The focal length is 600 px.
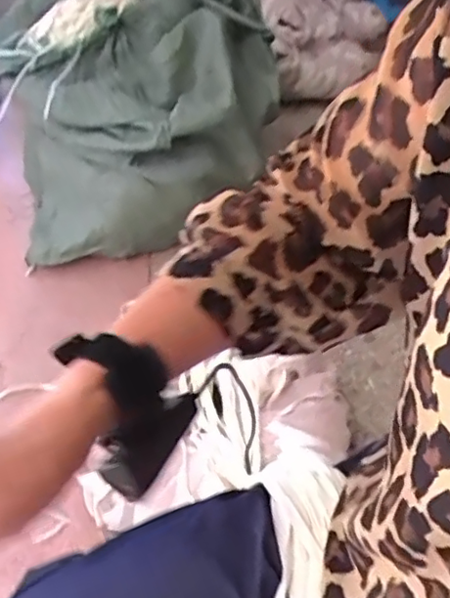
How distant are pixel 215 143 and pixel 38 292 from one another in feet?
1.655

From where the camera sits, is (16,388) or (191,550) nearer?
(191,550)

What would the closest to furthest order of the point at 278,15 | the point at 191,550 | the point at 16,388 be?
the point at 191,550 → the point at 16,388 → the point at 278,15

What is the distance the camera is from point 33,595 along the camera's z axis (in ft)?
1.391

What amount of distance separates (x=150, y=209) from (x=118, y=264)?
0.139 meters

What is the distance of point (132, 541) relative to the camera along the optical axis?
1.445 ft

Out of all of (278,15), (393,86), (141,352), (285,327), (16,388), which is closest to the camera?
(393,86)

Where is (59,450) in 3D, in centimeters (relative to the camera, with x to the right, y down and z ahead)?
(-8.2, 7.5, 29.4)

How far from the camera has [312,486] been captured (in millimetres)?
448

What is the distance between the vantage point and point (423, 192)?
0.284m

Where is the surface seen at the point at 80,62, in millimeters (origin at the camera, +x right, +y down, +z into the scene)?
(-306, -502, 1261)

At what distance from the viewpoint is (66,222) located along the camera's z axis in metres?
1.272

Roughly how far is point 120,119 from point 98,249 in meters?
0.276

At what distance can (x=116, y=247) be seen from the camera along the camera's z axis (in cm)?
130.5

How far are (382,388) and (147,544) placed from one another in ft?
2.427

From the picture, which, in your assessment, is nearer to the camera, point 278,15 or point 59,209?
point 59,209

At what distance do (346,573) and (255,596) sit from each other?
6.1 centimetres

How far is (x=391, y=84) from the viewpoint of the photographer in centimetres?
28.2

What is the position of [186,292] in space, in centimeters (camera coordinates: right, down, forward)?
(-2.2, -0.4, 34.0)

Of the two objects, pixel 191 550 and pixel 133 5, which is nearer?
pixel 191 550

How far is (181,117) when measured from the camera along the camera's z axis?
1.126 m

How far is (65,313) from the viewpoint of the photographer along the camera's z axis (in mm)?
1308

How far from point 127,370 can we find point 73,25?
46.99 inches
